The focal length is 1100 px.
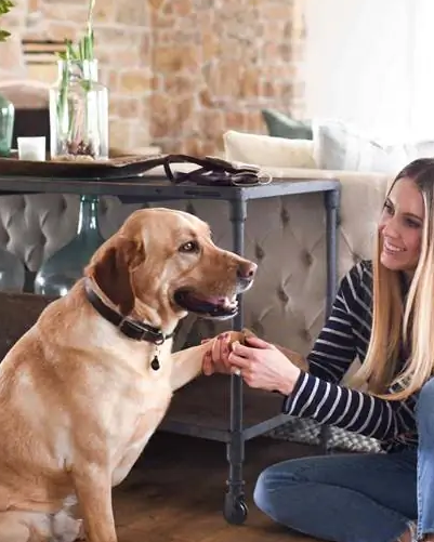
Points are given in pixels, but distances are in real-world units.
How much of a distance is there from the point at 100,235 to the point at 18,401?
1066 millimetres

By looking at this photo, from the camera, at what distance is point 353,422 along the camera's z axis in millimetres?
2347

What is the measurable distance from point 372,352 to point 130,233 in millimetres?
608

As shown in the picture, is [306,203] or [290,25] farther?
[290,25]

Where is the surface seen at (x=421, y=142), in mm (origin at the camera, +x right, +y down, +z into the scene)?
(588, -370, 3177)

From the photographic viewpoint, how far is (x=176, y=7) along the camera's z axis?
6481 mm

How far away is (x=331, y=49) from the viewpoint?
19.6 ft

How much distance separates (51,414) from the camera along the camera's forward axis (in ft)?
7.24

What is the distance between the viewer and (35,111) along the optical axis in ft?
13.4

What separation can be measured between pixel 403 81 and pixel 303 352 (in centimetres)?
303

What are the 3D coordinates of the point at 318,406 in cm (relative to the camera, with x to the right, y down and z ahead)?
(21, 29, 233)

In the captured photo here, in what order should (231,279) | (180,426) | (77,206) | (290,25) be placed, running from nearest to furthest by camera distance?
(231,279) → (180,426) → (77,206) → (290,25)

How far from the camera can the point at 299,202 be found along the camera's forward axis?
9.95 ft

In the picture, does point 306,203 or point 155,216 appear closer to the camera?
point 155,216

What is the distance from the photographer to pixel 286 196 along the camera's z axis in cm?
307

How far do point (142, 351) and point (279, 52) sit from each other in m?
4.14

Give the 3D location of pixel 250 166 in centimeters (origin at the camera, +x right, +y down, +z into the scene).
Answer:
(8, -26, 274)

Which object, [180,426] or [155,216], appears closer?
[155,216]

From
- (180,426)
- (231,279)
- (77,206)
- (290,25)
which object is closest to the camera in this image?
(231,279)

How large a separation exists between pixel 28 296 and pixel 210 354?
31.8 inches

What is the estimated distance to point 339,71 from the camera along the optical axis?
596 cm

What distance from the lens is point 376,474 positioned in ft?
8.20

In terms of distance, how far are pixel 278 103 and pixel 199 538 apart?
391 cm
